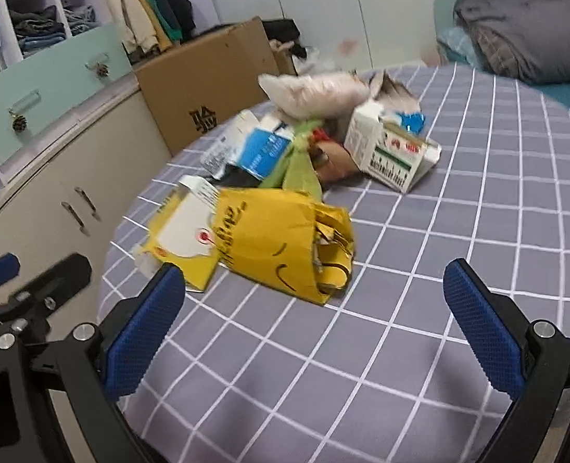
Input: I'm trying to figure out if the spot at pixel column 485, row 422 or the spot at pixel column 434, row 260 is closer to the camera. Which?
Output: spot at pixel column 485, row 422
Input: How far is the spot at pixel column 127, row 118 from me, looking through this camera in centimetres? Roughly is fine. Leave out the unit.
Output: 101
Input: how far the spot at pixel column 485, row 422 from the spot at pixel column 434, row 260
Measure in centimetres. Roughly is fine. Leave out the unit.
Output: 11
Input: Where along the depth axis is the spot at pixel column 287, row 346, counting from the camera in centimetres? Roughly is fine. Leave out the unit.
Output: 19
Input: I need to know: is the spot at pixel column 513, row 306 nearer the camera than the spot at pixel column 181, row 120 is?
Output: Yes.
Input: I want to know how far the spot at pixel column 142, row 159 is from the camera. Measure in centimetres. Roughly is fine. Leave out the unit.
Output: 109
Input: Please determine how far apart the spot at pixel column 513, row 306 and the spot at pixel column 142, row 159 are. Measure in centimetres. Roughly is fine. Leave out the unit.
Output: 121
